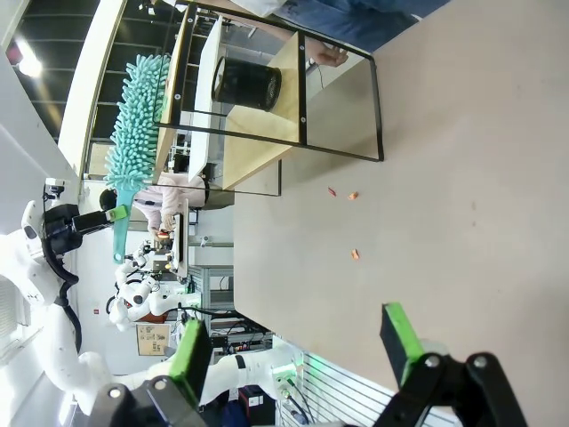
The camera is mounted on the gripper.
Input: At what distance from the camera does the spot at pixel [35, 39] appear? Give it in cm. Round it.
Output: 372 centimeters
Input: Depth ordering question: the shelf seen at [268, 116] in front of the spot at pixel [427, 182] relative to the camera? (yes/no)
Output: No
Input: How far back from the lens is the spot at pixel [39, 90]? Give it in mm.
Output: 3957 millimeters
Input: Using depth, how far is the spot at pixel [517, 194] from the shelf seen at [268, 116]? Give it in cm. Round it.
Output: 41 centimeters
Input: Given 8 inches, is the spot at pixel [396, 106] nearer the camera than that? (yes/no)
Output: No
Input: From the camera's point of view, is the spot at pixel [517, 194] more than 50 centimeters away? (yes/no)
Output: No
